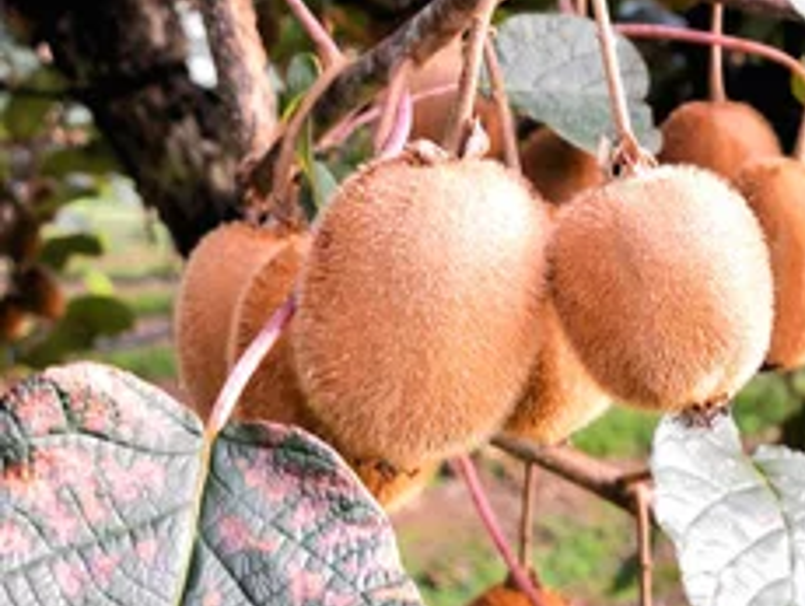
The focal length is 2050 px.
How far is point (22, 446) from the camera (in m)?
0.405
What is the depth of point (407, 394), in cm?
42.1
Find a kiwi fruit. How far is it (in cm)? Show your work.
Location: (421, 306)
Endpoints: (379, 460), (460, 159)
Span in the image = √((460 − 379)² + (460 − 159)²) = 312 px
Real span ≈ 6.4 cm
Depth = focal length × real span ÷ span in the image = 2050 × 6.4 ÷ 312 = 42.1 cm
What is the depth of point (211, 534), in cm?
41.6
